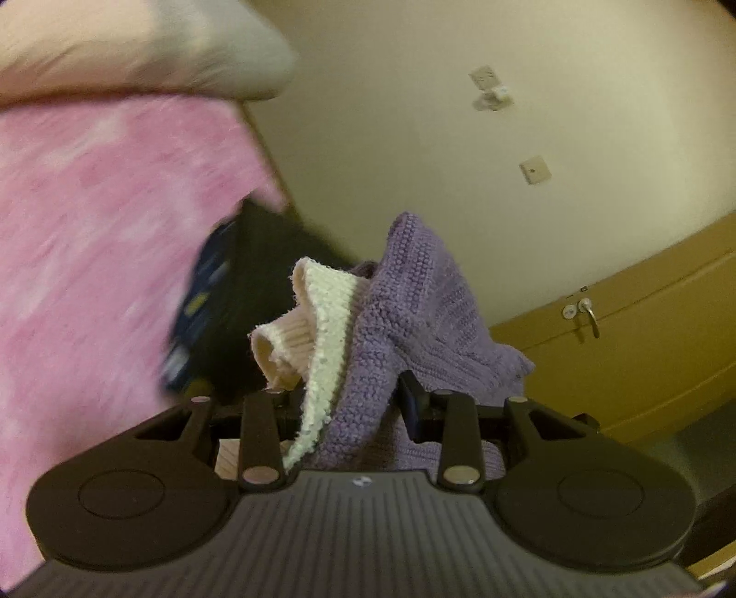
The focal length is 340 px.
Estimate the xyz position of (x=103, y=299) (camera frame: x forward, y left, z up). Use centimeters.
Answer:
(24.0, 23.3, 0.1)

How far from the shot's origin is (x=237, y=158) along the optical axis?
1.502ft

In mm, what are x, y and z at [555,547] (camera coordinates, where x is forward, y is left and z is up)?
(38, -31, -40)

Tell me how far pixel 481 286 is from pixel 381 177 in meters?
0.579

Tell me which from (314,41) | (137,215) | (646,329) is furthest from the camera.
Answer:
(314,41)

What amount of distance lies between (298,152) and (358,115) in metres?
0.313

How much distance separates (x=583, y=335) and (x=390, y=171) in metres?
0.922

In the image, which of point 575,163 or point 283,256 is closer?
point 283,256

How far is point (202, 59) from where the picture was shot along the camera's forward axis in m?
0.347

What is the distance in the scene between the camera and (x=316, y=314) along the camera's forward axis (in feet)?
0.409

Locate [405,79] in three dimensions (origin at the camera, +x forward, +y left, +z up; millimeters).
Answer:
(1103, -153, 841)

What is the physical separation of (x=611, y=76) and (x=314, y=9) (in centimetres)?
124.1

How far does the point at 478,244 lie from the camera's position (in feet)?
4.051

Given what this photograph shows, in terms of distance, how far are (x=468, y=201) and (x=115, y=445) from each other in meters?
1.284

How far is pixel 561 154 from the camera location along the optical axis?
1.001 metres

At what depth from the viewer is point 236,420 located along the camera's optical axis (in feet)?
0.292

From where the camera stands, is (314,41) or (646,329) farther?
(314,41)

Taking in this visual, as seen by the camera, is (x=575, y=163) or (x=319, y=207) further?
(x=319, y=207)

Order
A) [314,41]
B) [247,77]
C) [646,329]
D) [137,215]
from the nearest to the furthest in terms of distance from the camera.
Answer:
[137,215]
[247,77]
[646,329]
[314,41]

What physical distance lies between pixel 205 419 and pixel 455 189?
4.143 ft

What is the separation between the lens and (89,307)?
0.226 metres

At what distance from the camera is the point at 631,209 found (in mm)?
940

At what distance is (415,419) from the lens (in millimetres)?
100
